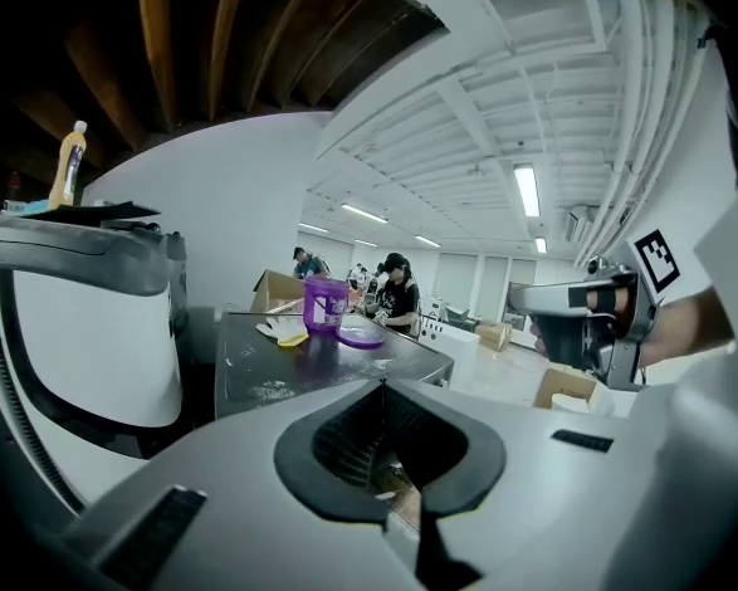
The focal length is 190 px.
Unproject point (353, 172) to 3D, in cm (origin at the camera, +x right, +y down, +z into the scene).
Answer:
(-26.2, -195.4, 269.8)

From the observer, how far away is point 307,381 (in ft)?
1.085

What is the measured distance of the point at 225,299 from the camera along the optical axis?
50.23 inches

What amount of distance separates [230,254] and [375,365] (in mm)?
1385

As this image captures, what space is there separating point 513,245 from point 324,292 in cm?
529.5

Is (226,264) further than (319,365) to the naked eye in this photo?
Yes

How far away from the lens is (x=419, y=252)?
5359mm

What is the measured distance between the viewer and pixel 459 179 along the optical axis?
226.2 cm

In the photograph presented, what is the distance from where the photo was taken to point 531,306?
14.5 centimetres

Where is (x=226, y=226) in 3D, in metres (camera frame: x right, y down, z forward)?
(-1.035, -0.484, 1.161)

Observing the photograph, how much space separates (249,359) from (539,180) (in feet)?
9.924

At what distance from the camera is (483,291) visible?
183.63 inches

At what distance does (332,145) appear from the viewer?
1732mm

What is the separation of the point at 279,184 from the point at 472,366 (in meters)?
3.742

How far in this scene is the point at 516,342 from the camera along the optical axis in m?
4.239

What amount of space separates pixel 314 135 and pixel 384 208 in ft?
9.171

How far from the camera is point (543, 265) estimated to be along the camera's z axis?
12.249 feet

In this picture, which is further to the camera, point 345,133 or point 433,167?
point 433,167

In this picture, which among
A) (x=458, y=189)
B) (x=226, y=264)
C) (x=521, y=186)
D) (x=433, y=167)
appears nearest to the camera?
(x=226, y=264)

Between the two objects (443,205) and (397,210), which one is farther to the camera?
(397,210)

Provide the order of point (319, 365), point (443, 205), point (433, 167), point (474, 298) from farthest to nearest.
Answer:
point (474, 298), point (443, 205), point (433, 167), point (319, 365)

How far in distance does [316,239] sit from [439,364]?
5.330 meters

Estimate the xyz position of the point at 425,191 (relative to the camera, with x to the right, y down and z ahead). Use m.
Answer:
(0.953, -1.780, 2.896)
